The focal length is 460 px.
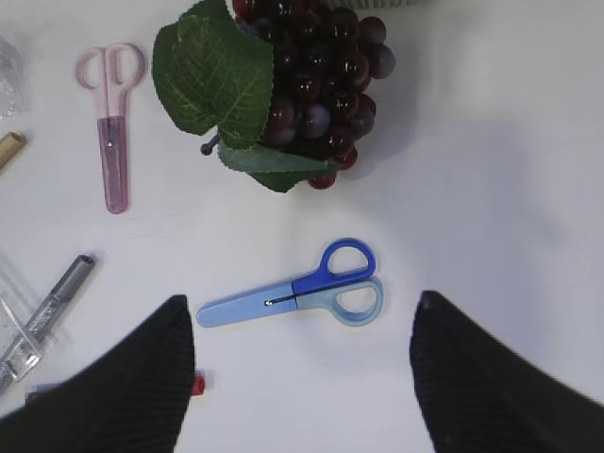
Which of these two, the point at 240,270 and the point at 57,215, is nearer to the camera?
the point at 240,270

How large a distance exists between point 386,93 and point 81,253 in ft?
0.791

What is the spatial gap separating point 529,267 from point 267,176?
0.165 meters

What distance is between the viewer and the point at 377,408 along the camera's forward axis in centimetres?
28.8

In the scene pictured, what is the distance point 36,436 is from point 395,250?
0.819 ft

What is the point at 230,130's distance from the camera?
0.752 feet

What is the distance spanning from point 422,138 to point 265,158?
118mm

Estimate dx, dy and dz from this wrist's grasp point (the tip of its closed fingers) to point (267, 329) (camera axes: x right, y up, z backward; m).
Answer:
(-0.023, -0.054, -0.183)

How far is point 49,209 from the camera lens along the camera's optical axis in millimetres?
343

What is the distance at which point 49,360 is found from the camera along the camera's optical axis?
332 mm

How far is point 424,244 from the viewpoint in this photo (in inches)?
11.44

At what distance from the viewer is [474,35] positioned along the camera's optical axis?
29.6cm

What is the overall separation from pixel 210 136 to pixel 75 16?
14.6 centimetres

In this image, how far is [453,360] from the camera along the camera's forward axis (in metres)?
0.092

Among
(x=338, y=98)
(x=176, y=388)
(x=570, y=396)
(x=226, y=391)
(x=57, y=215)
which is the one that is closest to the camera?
(x=570, y=396)

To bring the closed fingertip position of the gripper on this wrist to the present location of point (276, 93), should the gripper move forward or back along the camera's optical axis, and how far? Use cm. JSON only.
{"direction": "forward", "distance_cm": 10.7}

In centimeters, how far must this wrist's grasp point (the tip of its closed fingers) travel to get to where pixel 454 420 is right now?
4.5

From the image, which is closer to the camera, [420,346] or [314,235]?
[420,346]

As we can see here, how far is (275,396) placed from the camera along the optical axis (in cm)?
30.0

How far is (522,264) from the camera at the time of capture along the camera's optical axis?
279 millimetres

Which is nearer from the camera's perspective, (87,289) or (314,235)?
(314,235)

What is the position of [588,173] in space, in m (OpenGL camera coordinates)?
(0.168, 0.021, -0.276)

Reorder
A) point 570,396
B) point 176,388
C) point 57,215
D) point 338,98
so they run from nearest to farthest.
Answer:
1. point 570,396
2. point 176,388
3. point 338,98
4. point 57,215

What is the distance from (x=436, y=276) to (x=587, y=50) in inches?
6.48

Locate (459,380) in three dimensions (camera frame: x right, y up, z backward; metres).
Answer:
(0.030, -0.033, -0.089)

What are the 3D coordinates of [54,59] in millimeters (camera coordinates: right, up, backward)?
(-189, 112, -353)

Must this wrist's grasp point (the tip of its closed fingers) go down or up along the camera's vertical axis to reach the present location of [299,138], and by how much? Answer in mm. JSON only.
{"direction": "up", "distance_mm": 62}
